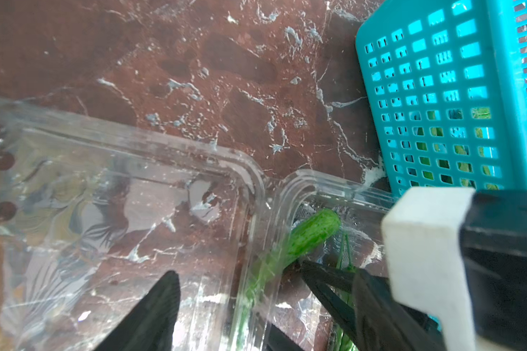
On which side should I place a label so it stays clear of the container @ column 70, row 204, left or right? -> right
If you swept your gaze across the photo from one side edge to the other, which edge, right or left, should you start from to reach the teal basket @ column 479, row 49 as early as possible? -> right
